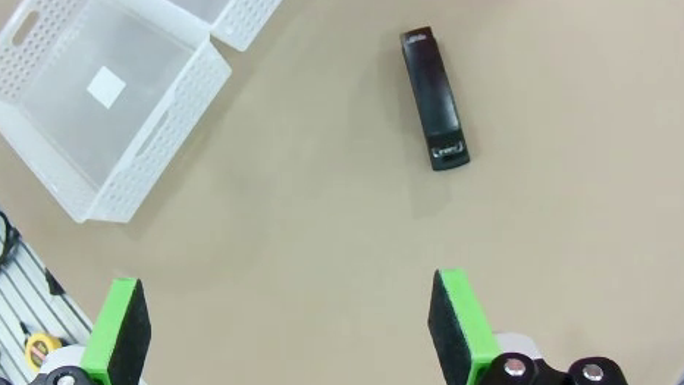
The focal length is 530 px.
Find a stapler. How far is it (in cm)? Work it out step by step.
Position in the image: (435, 97)
Opposite edges: (416, 30), (452, 168)
Size in pixels = √((452 − 416)² + (168 − 30)²) = 143 px
Actual size ≈ 11.9 cm
Depth = focal length × actual size ÷ size in pixels = 530 × 11.9 ÷ 143 = 44.1 cm
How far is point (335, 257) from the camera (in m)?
0.45
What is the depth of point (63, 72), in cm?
63.6
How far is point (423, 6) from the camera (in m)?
0.48
